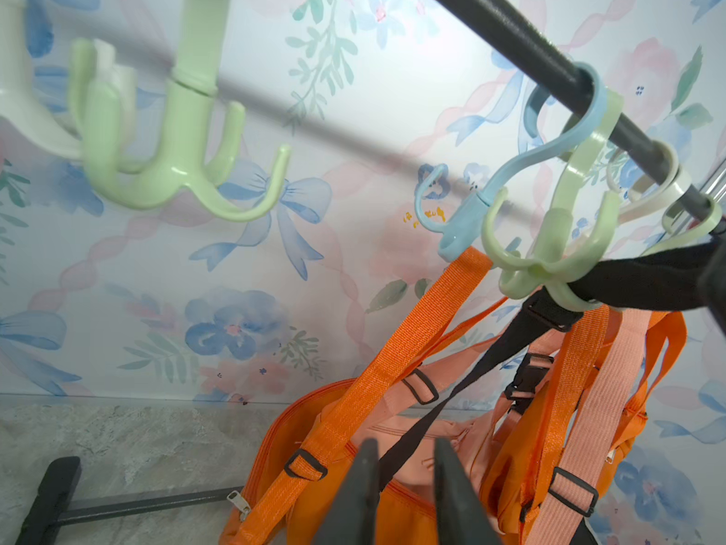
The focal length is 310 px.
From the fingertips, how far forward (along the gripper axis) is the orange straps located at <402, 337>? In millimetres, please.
124 mm

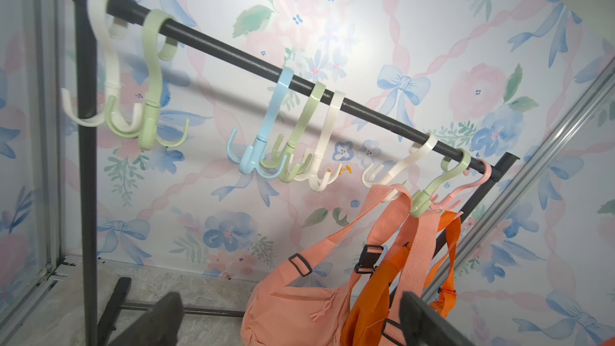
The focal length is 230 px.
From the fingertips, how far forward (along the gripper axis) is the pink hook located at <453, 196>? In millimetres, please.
294 mm

